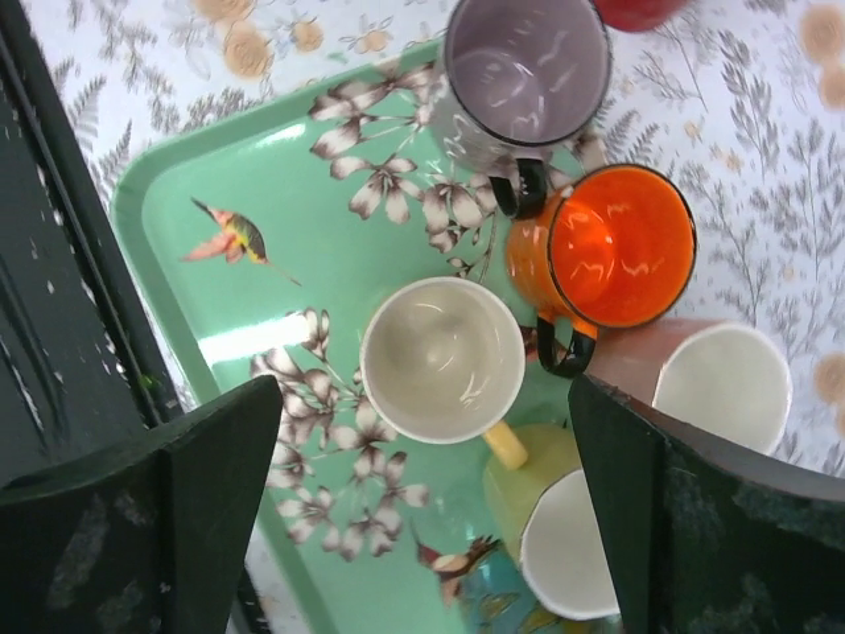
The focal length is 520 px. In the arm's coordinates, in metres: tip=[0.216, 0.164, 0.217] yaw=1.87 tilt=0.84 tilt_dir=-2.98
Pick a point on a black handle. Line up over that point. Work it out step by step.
Black handle: at (526, 205)
Going straight down, the gripper lands at: (381, 340)
Offset right in the image ~ 0.075 m
Offset up in the image ~ 0.077 m
Image right, in the arm's axes = (cos(yaw), sin(yaw)) = (cos(1.87), sin(1.87)) = (-0.295, 0.956)
Image up, in the arm's axes = (-sin(yaw), cos(yaw)) = (-0.956, -0.295)
Move = offset right * image right + offset up * image up = 0.075 * (-0.295, 0.956) + 0.077 * (-0.956, -0.295) = (-0.096, 0.049) m
Target = tip + move = (0.216, 0.164) + (-0.096, 0.049) = (0.120, 0.213) m
Distance to move = sqrt((-0.096)**2 + 0.049**2) = 0.108 m
Lined up to begin with (within 0.02 m)? 0.108 >= 0.02, so no
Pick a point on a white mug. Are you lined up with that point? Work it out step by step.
White mug: at (441, 346)
Going straight down, the gripper lands at: (381, 340)
Offset right in the image ~ 0.041 m
Offset up in the image ~ -0.005 m
Image right, in the arm's axes = (cos(yaw), sin(yaw)) = (cos(1.87), sin(1.87)) = (-0.295, 0.956)
Image up, in the arm's axes = (-sin(yaw), cos(yaw)) = (-0.956, -0.295)
Move = offset right * image right + offset up * image up = 0.041 * (-0.295, 0.956) + (-0.005) * (-0.956, -0.295) = (-0.007, 0.041) m
Target = tip + move = (0.216, 0.164) + (-0.007, 0.041) = (0.209, 0.205) m
Distance to move = sqrt((-0.007)**2 + 0.041**2) = 0.042 m
Lined up (within 0.02 m)? 0.042 >= 0.02, so no
